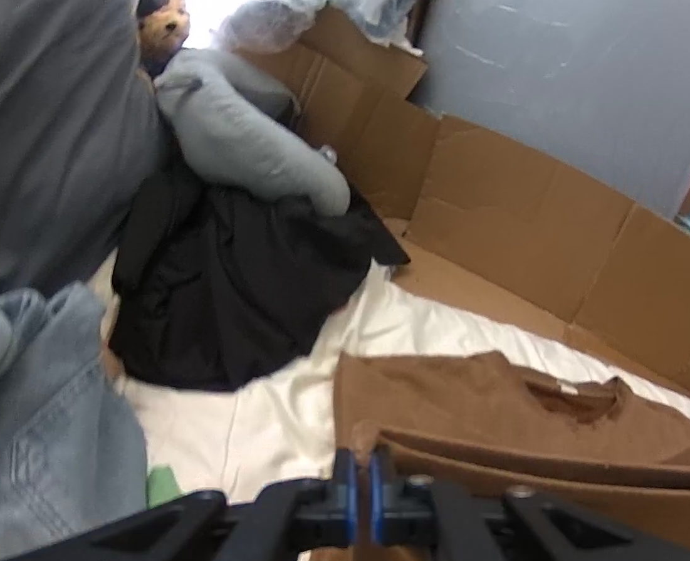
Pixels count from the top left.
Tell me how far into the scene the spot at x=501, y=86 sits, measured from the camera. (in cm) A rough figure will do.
58 cm
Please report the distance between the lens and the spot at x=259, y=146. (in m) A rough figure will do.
0.44 m
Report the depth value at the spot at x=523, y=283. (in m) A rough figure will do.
0.65 m
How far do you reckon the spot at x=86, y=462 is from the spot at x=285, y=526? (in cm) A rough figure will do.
24 cm
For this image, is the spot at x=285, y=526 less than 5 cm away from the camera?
no
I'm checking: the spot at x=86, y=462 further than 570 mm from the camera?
no
